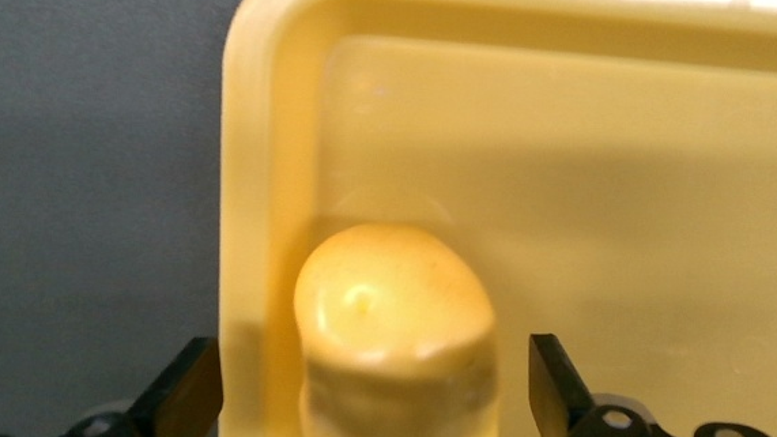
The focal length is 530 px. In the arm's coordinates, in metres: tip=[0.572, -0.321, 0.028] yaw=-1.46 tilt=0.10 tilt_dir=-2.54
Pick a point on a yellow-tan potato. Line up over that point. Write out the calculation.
Yellow-tan potato: pixel (393, 342)
Going straight down, the gripper lands at: (376, 370)
Offset right in the image ≈ 0.006 m
Offset up in the image ≈ 0.016 m
Image right, in the arm's axes = (cos(yaw), sin(yaw)) = (cos(-1.46), sin(-1.46)) = (0.111, -0.994)
Image up, in the arm's axes = (-sin(yaw), cos(yaw)) = (0.994, 0.111)
Move = offset right × image right + offset up × image up = 0.006 × (0.111, -0.994) + 0.016 × (0.994, 0.111) = (0.017, -0.004) m
New position = tip + move = (0.572, -0.321) + (0.017, -0.004) = (0.589, -0.325) m
Distance to move = √(0.017² + (-0.004)²) = 0.017 m
Lined up to begin with (within 0.02 m)? 0.017 < 0.02, so yes
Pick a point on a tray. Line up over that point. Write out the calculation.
Tray: pixel (596, 177)
Going straight down, the gripper lands at: (376, 370)
Offset right in the image ≈ 0.080 m
Offset up in the image ≈ 0.053 m
Image right, in the arm's axes = (cos(yaw), sin(yaw)) = (cos(-1.46), sin(-1.46)) = (0.111, -0.994)
Image up, in the arm's axes = (-sin(yaw), cos(yaw)) = (0.994, 0.111)
Move = offset right × image right + offset up × image up = 0.080 × (0.111, -0.994) + 0.053 × (0.994, 0.111) = (0.062, -0.074) m
New position = tip + move = (0.572, -0.321) + (0.062, -0.074) = (0.634, -0.395) m
Distance to move = √(0.062² + (-0.074)²) = 0.097 m
Lined up to begin with (within 0.02 m)? 0.097 ≥ 0.02, so no
